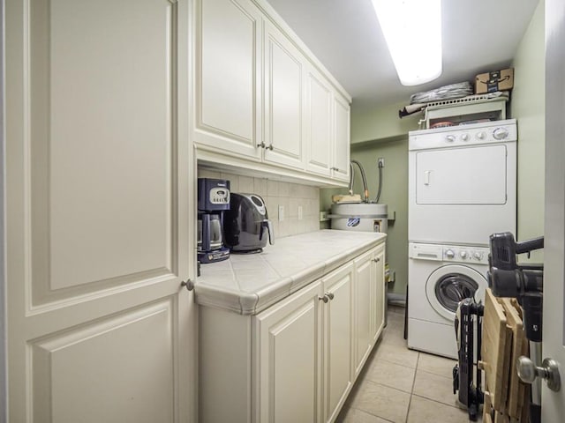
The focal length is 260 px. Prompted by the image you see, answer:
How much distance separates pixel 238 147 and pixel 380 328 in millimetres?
1969

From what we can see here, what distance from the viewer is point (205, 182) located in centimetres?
111

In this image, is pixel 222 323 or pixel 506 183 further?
pixel 506 183

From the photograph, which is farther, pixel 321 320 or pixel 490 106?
pixel 490 106

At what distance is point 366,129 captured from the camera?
2.99 metres

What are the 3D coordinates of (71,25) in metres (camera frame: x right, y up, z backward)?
(-0.49, 0.44, -0.60)

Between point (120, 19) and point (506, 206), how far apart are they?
2447 mm

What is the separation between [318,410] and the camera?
46.1 inches

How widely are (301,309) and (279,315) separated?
6.8 inches

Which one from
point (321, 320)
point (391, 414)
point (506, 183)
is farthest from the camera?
point (506, 183)

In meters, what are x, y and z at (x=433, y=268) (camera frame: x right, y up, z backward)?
(1.25, -0.47, -2.13)

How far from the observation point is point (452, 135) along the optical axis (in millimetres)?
2039

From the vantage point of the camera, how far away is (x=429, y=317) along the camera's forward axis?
2146 mm

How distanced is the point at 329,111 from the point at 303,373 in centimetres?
190

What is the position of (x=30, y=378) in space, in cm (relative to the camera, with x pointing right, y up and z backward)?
(-54, -36, -55)

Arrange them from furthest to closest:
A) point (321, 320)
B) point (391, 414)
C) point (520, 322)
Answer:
point (391, 414), point (321, 320), point (520, 322)

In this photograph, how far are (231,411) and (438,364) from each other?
189 cm

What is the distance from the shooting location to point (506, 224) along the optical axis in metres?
1.88

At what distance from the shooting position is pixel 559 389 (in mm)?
513

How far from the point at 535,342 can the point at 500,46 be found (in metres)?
2.01

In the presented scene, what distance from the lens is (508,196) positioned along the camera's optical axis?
1872 millimetres

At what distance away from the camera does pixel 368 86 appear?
94.7 inches

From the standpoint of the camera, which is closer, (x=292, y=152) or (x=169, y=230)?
(x=169, y=230)
